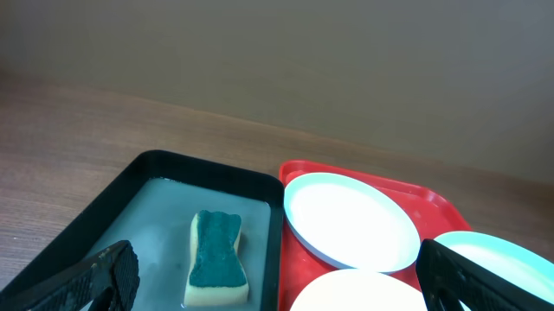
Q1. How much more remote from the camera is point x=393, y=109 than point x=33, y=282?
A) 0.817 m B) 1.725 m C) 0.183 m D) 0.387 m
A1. D)

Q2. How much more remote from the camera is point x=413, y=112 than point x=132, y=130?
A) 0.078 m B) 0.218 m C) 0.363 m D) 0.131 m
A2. D)

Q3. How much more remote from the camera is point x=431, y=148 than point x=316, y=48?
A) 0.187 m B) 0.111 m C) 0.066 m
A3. B)

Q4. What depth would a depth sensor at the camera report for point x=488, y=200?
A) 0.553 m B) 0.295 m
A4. A)

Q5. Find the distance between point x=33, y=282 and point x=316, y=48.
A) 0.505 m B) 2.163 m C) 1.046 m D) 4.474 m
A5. A)

